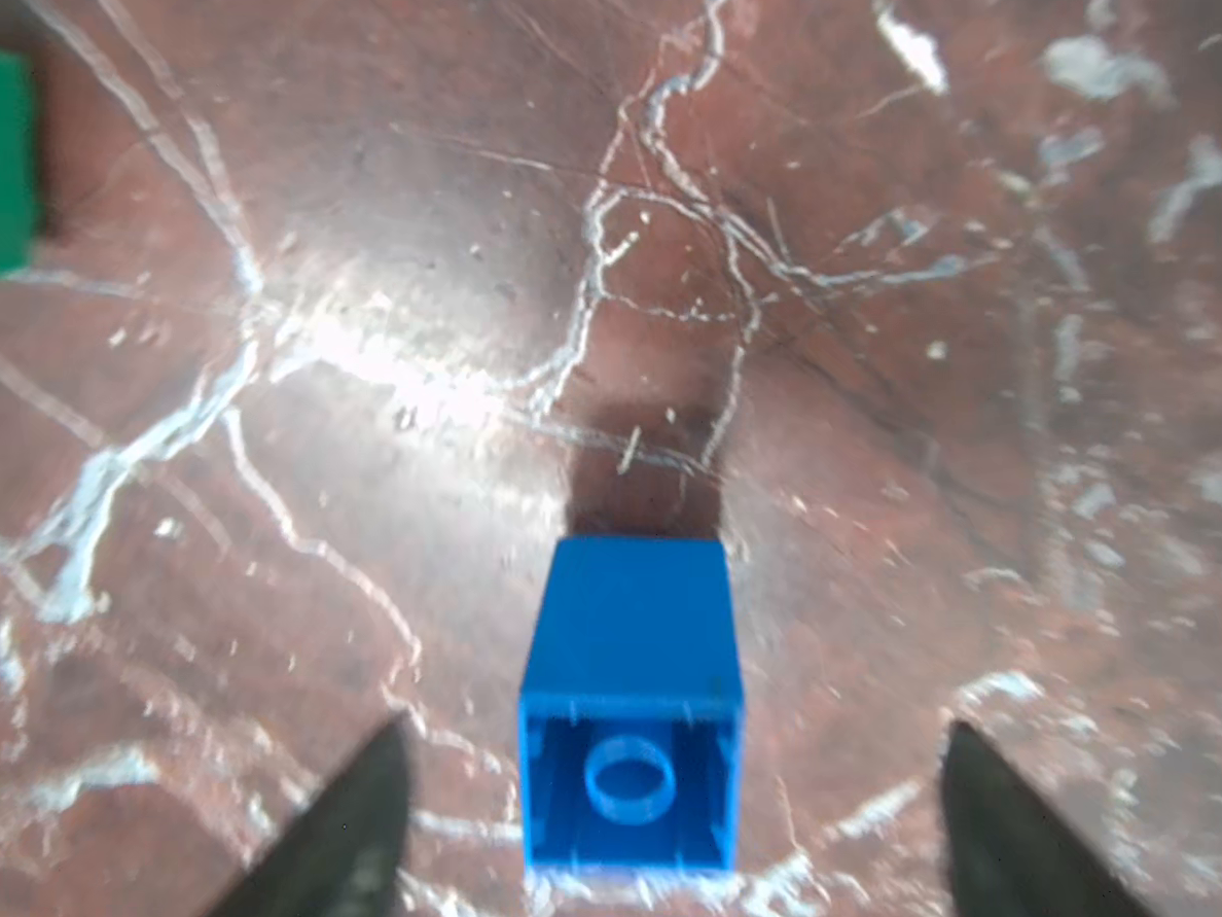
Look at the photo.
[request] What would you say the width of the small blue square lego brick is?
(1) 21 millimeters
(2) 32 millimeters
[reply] (2) 32 millimeters
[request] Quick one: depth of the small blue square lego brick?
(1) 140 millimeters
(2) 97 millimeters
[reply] (2) 97 millimeters
